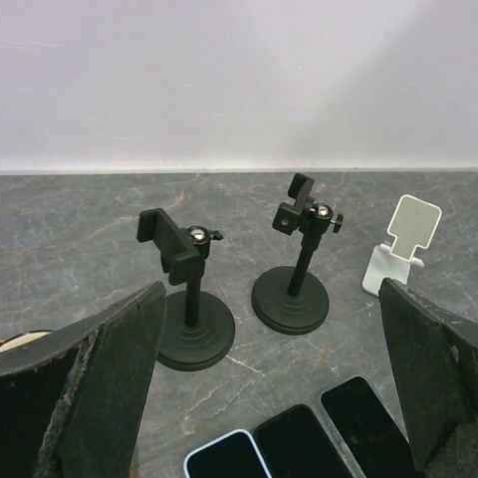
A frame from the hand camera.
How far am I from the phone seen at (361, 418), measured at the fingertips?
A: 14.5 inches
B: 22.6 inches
A

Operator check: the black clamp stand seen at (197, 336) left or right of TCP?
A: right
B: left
B

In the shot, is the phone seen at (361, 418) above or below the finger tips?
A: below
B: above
A

